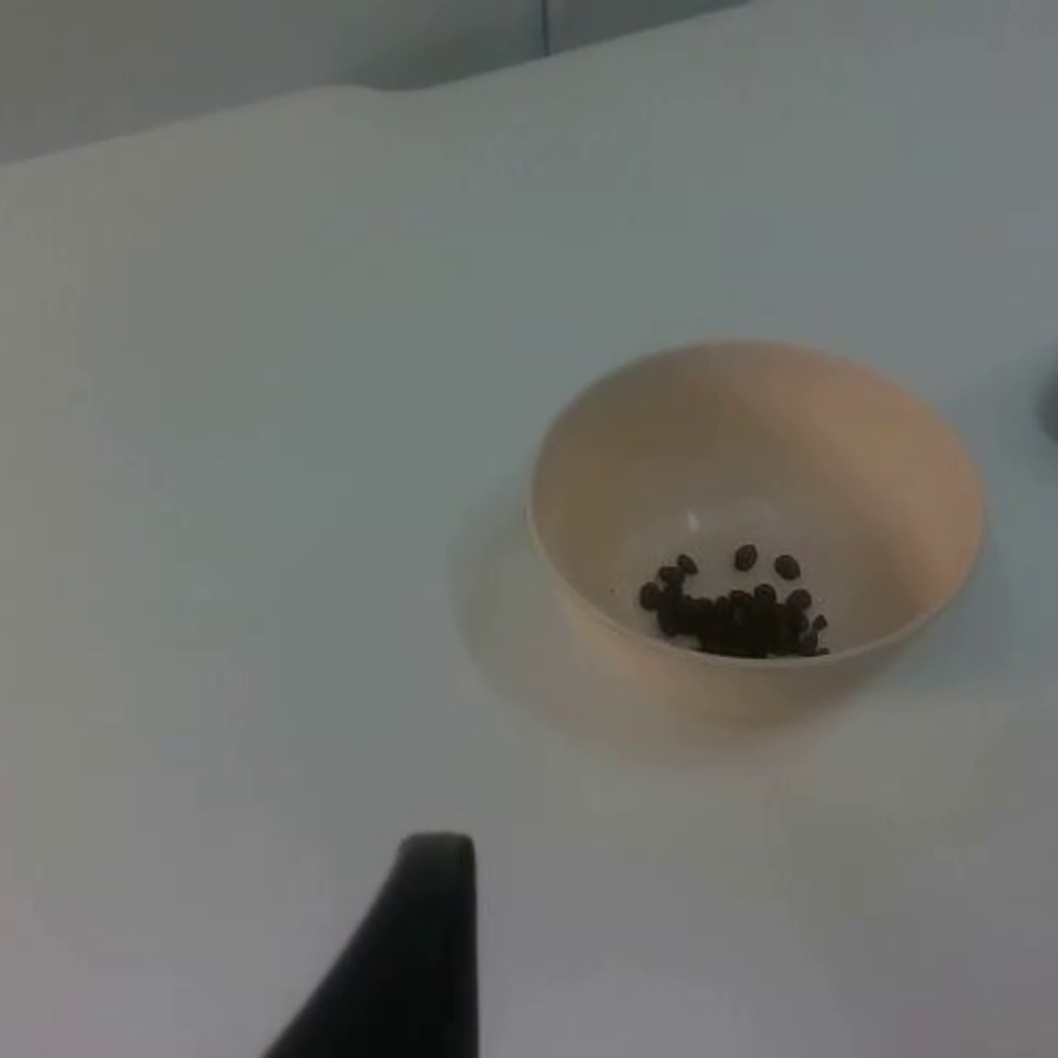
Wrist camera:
[request] Measure the width of the bowl from the image.
[reply] ~15 cm
[request] Measure the beans at pixel (735, 611) to the bowl at pixel (763, 430), straight line.
[reply] ~7 cm
